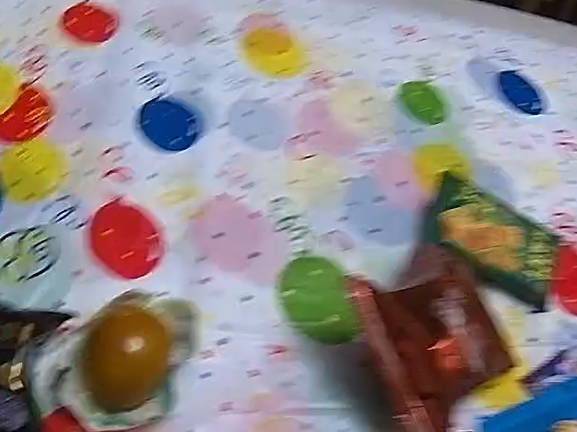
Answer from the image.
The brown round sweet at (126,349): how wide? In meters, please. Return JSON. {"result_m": 0.036}
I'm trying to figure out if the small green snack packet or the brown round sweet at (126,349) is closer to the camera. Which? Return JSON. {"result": "brown round sweet"}
